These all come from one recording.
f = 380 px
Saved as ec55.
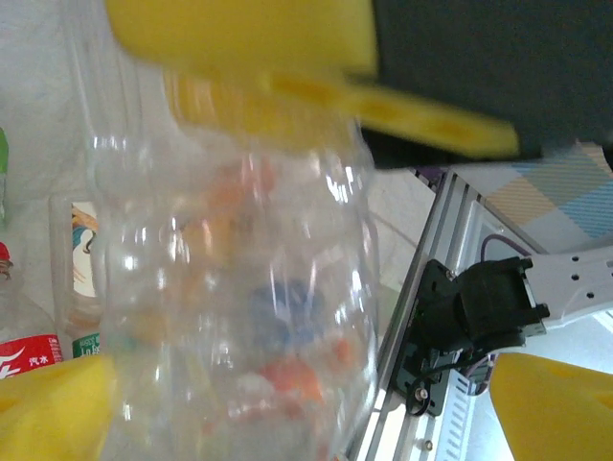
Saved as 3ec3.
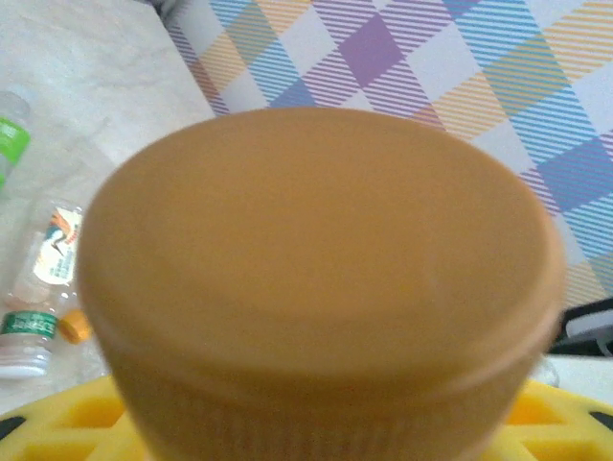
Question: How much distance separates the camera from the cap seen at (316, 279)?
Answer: Approximately 1.9 inches

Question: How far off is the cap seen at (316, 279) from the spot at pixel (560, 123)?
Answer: Approximately 26.4 inches

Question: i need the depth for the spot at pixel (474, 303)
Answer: Approximately 1.9 inches

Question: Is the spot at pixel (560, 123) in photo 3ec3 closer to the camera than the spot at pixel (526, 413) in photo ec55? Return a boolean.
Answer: False

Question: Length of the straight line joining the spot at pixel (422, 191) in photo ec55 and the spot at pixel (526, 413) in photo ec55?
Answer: Approximately 21.8 inches

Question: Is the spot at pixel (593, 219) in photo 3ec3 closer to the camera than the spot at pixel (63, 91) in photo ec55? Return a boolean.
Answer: False

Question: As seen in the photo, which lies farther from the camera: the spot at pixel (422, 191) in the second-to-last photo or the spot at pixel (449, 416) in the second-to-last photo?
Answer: The spot at pixel (422, 191) in the second-to-last photo

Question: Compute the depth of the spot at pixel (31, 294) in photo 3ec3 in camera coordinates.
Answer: Approximately 12.6 inches

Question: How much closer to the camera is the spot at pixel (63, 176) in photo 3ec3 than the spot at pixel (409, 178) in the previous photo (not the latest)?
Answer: 6.2 inches

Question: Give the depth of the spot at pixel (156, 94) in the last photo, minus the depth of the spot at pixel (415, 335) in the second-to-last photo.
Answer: 7.0 inches

